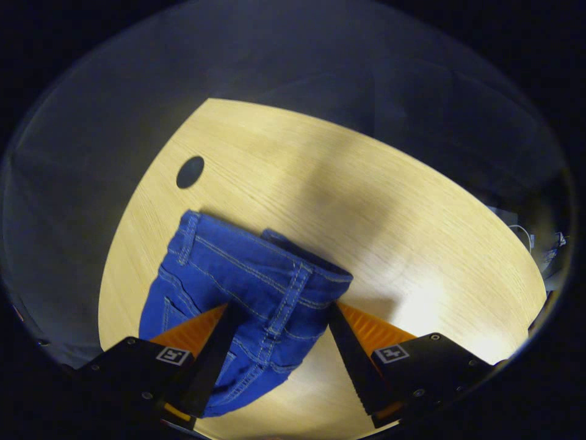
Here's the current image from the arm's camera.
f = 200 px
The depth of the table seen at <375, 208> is 151 millimeters.
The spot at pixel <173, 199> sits 234 millimeters from the camera.
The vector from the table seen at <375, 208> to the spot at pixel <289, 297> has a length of 104 millimeters.
